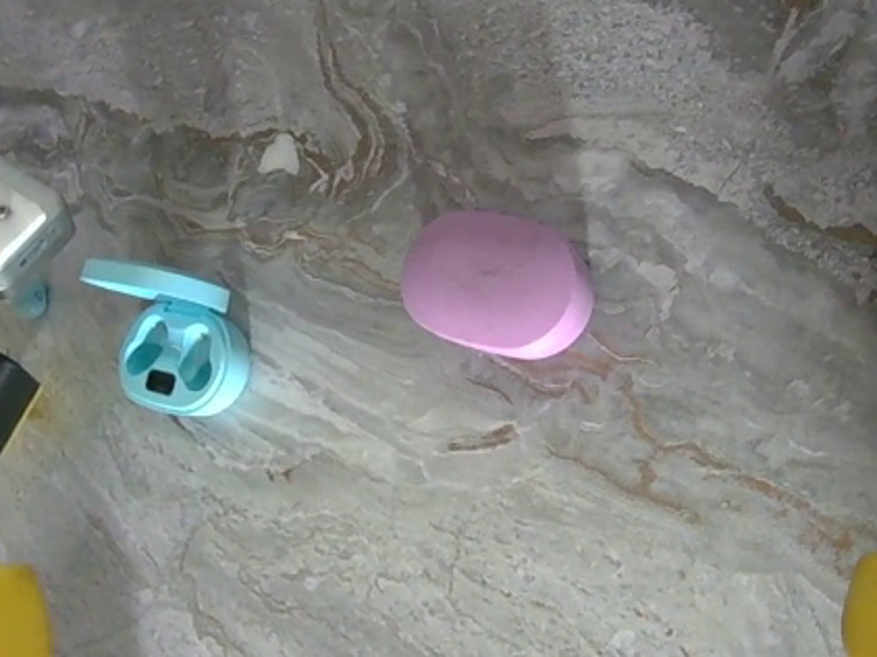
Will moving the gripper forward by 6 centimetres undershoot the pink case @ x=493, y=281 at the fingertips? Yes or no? Yes.
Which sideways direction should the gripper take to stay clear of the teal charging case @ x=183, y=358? Right.
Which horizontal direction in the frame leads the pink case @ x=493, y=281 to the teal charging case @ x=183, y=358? Left.
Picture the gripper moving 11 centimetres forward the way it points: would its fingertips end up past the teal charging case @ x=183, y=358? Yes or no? No.
